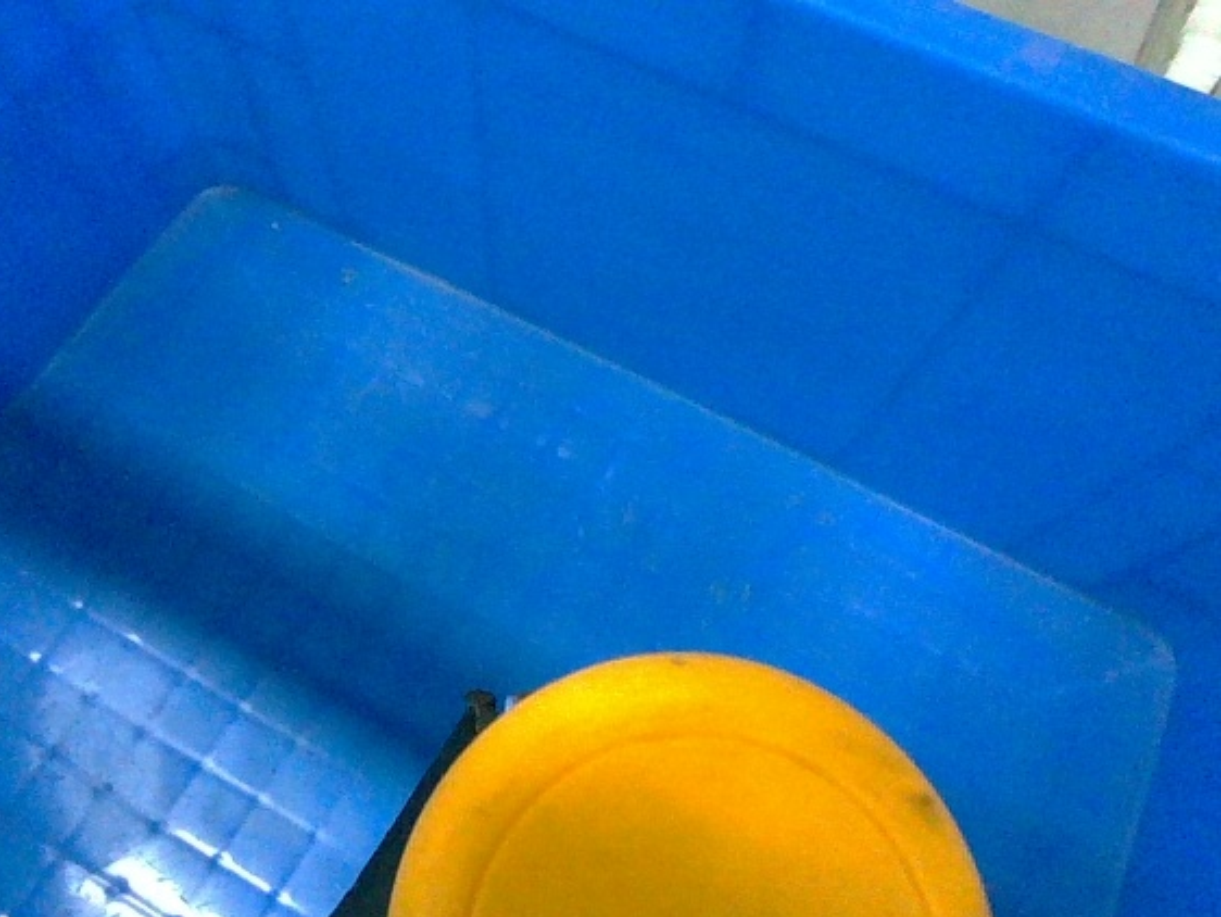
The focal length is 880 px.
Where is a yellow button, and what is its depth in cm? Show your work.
Pixel: (683, 848)
Opposite edges: (407, 848), (965, 848)
Size in the image = 965 - 407 = 558 px
Physical size ≈ 4.1 cm
Depth = focal length × physical size / size in the image = 880 × 4.1 / 558 = 6.5 cm
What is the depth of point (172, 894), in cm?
25.8
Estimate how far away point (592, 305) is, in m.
0.294
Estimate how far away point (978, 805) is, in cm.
27.1
